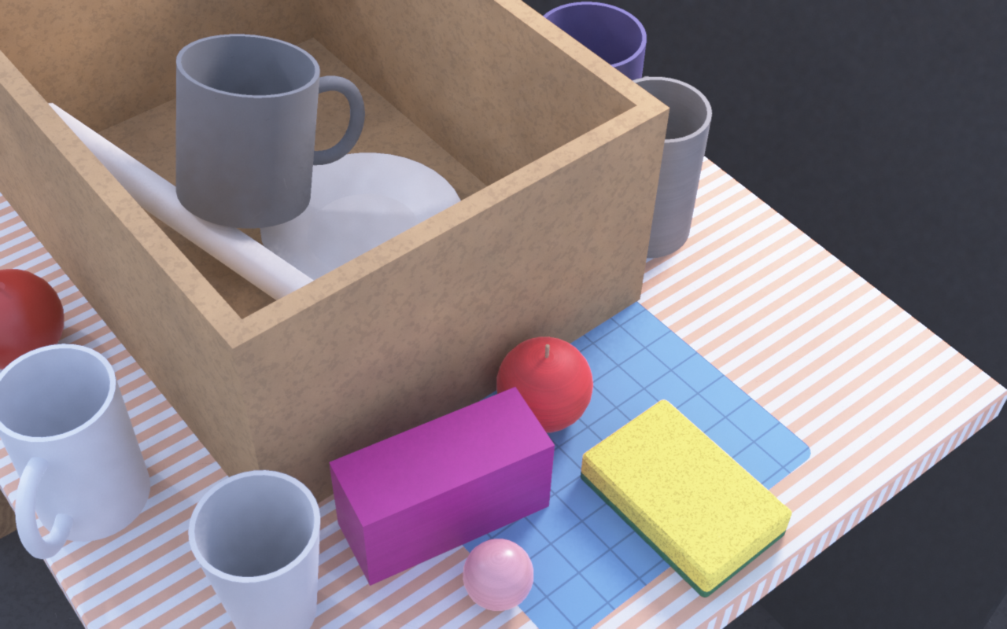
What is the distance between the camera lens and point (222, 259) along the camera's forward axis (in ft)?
2.720

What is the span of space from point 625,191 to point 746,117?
0.574 m

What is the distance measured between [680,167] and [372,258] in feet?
0.878

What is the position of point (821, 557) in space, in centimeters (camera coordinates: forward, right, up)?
(157.1, 39.8, -30.4)

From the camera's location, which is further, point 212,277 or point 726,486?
point 212,277

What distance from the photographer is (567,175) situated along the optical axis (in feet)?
2.357

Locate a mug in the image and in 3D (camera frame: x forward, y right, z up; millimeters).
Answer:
(75, 464), at (683, -233, -82)

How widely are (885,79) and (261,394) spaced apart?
709 millimetres

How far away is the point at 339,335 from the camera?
0.668 m

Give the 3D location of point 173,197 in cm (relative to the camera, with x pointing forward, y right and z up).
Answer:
(84.0, -22.1, 7.8)

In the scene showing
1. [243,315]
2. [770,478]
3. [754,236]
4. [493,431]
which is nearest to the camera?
[493,431]

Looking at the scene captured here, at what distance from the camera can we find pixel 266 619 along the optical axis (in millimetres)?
661

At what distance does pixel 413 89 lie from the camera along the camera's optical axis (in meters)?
0.961

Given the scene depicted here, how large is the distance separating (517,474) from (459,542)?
0.059m

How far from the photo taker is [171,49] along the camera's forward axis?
0.971 m

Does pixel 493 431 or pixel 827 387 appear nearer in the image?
pixel 493 431

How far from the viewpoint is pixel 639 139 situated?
2.445ft

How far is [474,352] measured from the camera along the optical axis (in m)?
0.771
